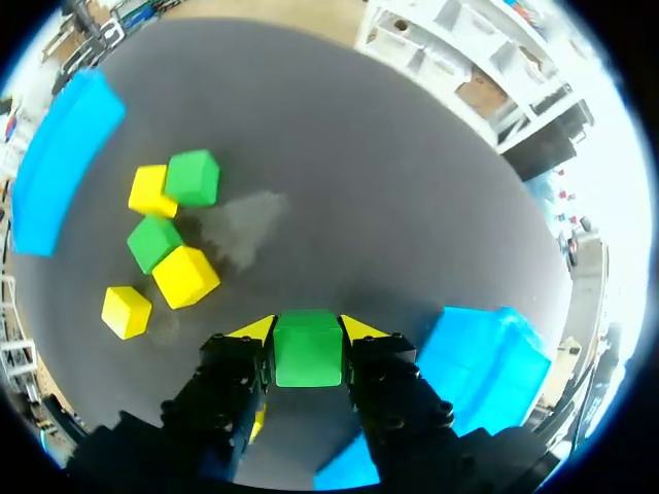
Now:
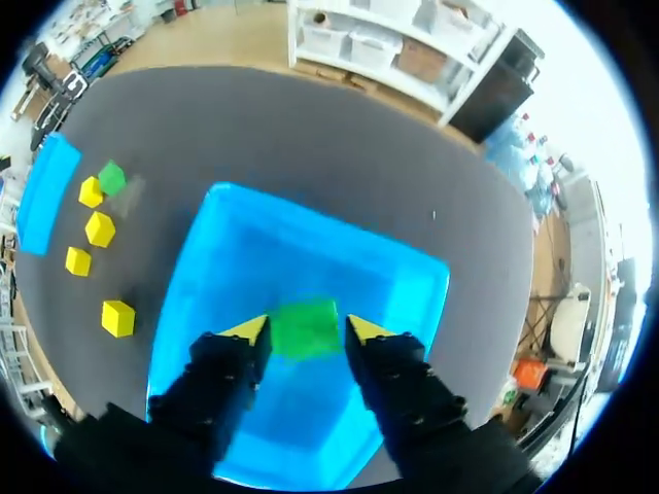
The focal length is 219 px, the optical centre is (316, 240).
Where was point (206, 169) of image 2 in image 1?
[400, 222]
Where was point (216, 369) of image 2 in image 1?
on the gripper
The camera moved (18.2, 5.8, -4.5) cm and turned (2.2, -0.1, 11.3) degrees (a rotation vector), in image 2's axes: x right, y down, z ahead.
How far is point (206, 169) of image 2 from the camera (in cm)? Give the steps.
Same point in image 1: (400, 222)
Lens distortion: too large to triangulate
Estimated depth ≈ 20.7 cm
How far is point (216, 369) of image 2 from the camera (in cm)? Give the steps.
Same point in image 1: it moves with the camera, so can't triangulate
Estimated depth ≈ 6.6 cm
